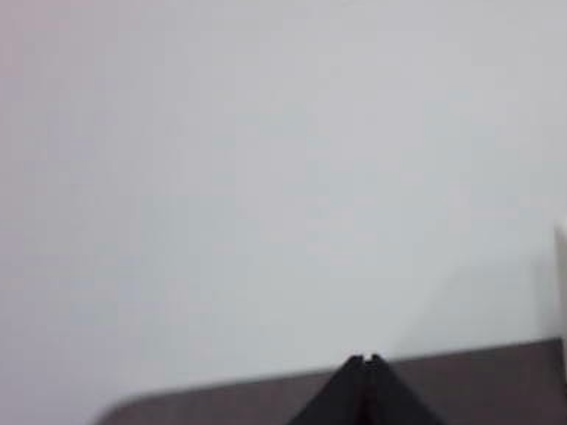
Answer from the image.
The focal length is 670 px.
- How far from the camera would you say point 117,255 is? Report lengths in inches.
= 33.8
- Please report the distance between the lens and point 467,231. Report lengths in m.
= 0.810
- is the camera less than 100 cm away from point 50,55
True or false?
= true
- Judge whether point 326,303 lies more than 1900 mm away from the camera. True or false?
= false
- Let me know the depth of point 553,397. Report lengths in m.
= 0.677
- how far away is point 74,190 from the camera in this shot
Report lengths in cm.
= 85.1
